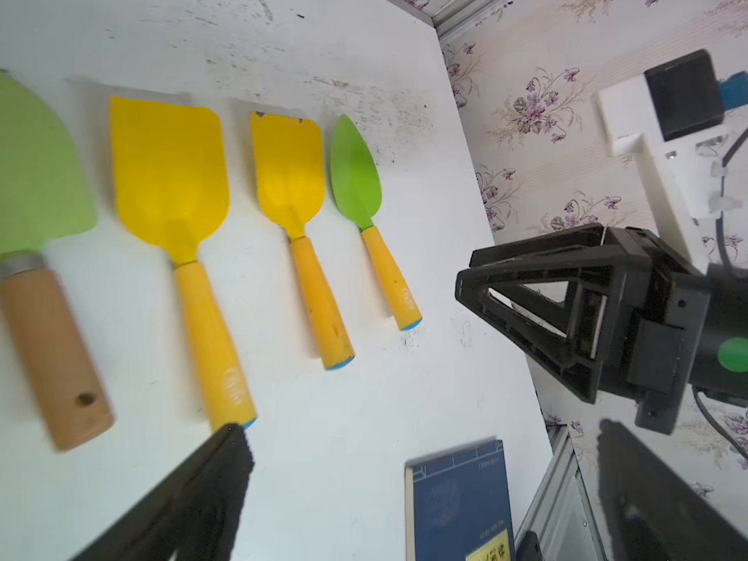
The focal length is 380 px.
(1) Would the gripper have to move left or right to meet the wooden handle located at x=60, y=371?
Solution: In this image, the wooden handle located at x=60, y=371 sits on the gripper's left.
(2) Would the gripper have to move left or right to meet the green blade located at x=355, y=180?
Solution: In this image, the green blade located at x=355, y=180 sits on the gripper's left.
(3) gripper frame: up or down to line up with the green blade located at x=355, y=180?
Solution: In the gripper's frame, the vertical direction toward the green blade located at x=355, y=180 is down.
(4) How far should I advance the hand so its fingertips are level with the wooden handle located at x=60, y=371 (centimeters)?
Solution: In the gripper's forward direction, the gap from the tips to the wooden handle located at x=60, y=371 measures 6.8 cm.
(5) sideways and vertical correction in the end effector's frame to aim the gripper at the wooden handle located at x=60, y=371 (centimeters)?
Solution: Aligning the claw with the wooden handle located at x=60, y=371 in the gripper frame takes 17.3 cm to the left and 4.9 cm down.
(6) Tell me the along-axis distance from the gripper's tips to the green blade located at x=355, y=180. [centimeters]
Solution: To be level with the green blade located at x=355, y=180, the gripper must still advance 31.6 cm.
